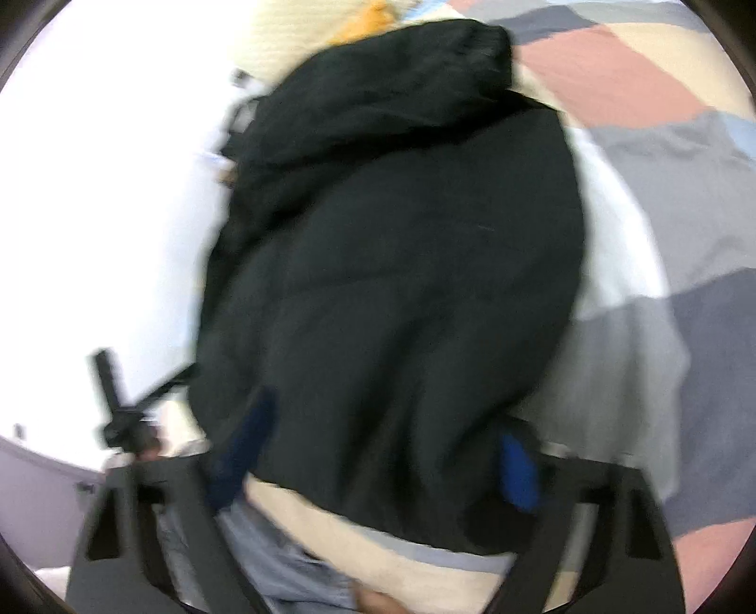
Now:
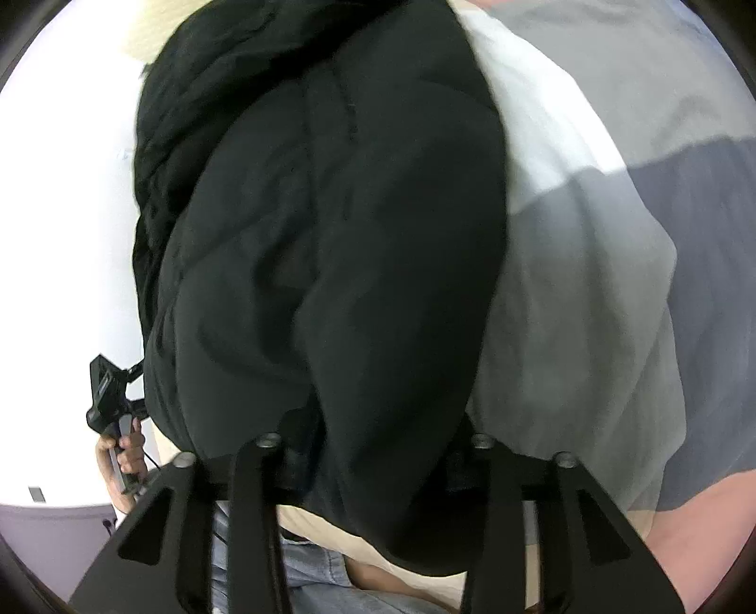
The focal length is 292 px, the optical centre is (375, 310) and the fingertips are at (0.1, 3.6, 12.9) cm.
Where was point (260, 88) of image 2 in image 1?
[384, 147]
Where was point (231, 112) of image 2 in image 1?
[351, 158]
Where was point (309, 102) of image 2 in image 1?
[442, 181]
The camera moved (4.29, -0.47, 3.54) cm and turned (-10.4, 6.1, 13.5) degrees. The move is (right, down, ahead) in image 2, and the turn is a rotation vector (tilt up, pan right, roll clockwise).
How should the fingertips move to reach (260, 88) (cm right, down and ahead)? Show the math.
Match in image 1: (384, 147)
Lens distortion: too large to triangulate
Depth ≈ 18.1 cm
Right of the camera ≈ -9.9 cm
Down from the camera ≈ -19.1 cm
Offset = (right, down, depth) - fingertips = (-9.9, -19.1, 18.1) - (0.1, 3.6, 12.9) = (-10.0, -22.7, 5.2) cm
Would the fingertips close on that exact spot? no
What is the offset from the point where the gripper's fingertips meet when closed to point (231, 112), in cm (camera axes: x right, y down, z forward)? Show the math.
Match in image 1: (351, 158)
Lens distortion: too large to triangulate
Depth ≈ 19.5 cm
Right of the camera ≈ -13.1 cm
Down from the camera ≈ -18.1 cm
Offset = (right, down, depth) - fingertips = (-13.1, -18.1, 19.5) - (0.1, 3.6, 12.9) = (-13.2, -21.7, 6.6) cm
Would the fingertips close on that exact spot? no
